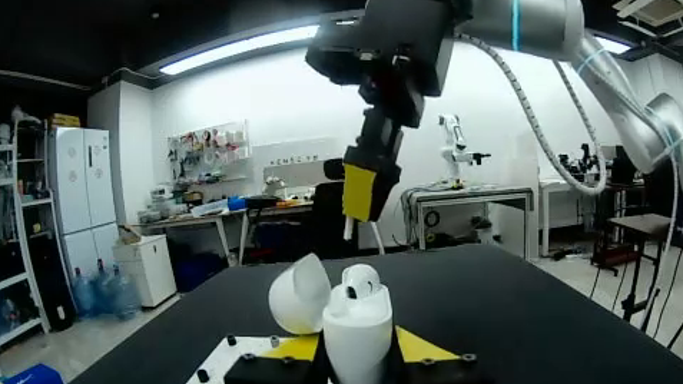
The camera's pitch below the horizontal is 3°.
